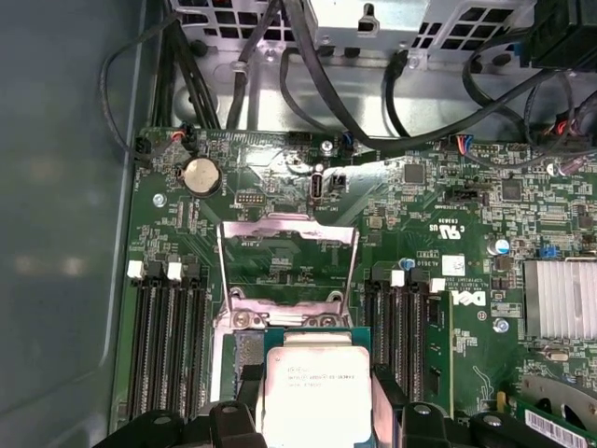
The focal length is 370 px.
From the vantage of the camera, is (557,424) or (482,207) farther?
(482,207)

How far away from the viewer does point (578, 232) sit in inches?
8.42

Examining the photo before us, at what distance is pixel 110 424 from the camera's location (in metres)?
0.193

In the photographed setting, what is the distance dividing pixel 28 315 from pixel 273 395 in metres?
0.096

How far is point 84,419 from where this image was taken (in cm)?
17.5

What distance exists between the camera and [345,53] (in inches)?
9.40

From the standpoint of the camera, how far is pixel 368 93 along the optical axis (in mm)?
237

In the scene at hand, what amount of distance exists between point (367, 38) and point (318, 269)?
0.117 meters

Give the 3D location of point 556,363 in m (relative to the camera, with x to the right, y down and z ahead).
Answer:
(0.144, 0.075, 0.203)

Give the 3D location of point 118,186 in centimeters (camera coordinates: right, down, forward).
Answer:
(-9.7, -2.3, 20.2)

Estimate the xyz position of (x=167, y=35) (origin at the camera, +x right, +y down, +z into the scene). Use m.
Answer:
(-0.082, -0.122, 0.232)

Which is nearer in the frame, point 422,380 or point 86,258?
point 86,258

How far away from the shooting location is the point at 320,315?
19.9 cm

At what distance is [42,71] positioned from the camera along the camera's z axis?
0.137 m

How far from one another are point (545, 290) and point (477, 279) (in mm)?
34

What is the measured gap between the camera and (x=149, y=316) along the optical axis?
0.654 feet

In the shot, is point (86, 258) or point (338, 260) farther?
point (338, 260)

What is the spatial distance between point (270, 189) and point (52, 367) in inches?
5.23

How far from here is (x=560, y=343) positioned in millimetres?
204

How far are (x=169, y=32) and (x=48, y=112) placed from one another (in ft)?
0.376

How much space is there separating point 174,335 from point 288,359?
0.081 metres
